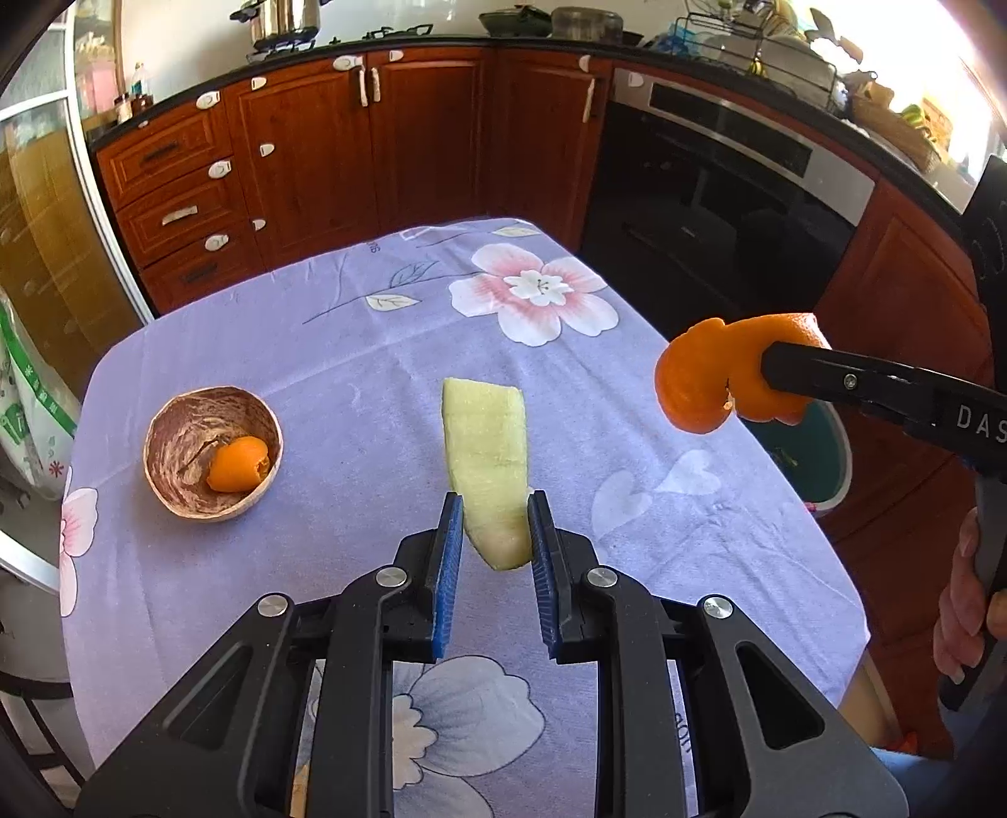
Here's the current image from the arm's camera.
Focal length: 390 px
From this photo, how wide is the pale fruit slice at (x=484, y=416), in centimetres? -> Maybe 2.8 centimetres.
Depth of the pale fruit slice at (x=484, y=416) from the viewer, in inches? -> About 6.0 inches from the camera.
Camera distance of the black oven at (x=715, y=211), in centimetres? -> I'd estimate 57.2 centimetres.
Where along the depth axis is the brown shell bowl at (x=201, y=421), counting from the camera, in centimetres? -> It's 21.8 centimetres away.
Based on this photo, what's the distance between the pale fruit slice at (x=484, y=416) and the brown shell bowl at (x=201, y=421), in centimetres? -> That's roughly 21.4 centimetres.
